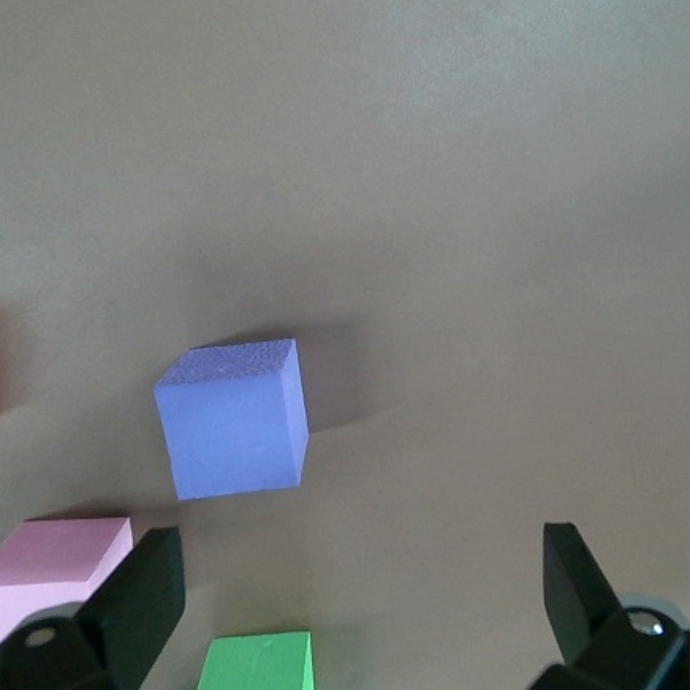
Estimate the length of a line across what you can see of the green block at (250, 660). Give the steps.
Physical size ≈ 6.4 cm
Edges: (206, 660), (310, 660)
Size in pixels = 310 - 206 = 104 px
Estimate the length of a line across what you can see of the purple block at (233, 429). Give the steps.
Physical size ≈ 7.6 cm
Edges: (223, 347), (241, 491)
Size in pixels = sqrt((241 - 223)^2 + (491 - 347)^2) = 145 px
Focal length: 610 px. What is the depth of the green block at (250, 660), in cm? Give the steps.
Depth = focal length * physical size / size in pixels = 610 * 6.4 / 104 = 37.5 cm
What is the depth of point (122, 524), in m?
0.35
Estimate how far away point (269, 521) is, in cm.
36.9
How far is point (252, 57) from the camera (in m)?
0.31
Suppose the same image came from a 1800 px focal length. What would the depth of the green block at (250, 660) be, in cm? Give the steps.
Depth = focal length * physical size / size in pixels = 1800 * 6.4 / 104 = 110.8 cm
